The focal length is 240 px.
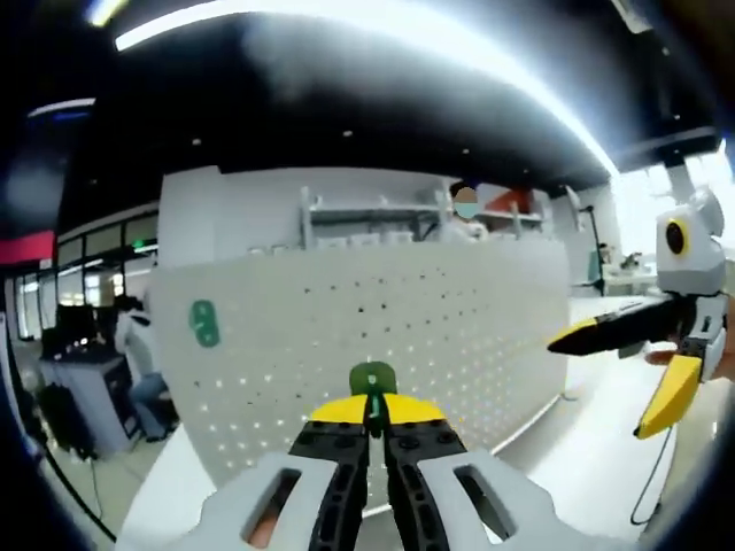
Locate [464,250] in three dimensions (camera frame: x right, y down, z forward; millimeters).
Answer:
(120, -38, 297)

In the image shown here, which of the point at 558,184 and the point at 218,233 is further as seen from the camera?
the point at 558,184

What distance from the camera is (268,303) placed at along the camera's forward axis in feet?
0.690

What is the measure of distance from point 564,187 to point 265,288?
600.3cm

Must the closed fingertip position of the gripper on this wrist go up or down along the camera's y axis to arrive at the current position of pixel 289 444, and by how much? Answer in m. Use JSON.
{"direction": "down", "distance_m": 0.125}

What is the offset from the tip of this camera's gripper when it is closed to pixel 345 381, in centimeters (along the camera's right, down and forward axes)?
(-2.4, 5.3, 10.9)

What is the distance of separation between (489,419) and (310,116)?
2407 millimetres

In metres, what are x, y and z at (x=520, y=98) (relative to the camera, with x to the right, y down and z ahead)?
(1.512, -1.843, 1.585)

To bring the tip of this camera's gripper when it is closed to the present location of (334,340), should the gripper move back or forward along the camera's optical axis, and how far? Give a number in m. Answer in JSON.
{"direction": "forward", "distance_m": 0.108}

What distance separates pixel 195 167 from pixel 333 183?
5.615 ft

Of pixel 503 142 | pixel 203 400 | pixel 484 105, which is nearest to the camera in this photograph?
pixel 203 400

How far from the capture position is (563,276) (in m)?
0.414

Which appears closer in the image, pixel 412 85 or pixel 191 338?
pixel 191 338

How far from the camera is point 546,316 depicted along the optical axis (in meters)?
0.375

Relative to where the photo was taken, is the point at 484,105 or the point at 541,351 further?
the point at 484,105

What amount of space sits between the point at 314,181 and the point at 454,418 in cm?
291.0

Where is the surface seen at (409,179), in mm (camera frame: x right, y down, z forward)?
(532, -1404, 3165)

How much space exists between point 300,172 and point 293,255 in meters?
2.864

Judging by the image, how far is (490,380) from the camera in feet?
1.019

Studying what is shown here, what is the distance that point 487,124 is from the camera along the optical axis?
6.927 feet

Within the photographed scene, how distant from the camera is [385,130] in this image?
2.200 m

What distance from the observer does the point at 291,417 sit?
21.1 centimetres

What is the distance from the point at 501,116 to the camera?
194.4 cm

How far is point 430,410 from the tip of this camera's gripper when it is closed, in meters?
0.048

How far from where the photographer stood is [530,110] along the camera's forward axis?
1.757 metres

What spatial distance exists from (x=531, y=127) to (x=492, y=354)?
319.1 cm

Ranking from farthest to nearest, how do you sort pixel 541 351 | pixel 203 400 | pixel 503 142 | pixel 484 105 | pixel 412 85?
pixel 503 142, pixel 484 105, pixel 412 85, pixel 541 351, pixel 203 400
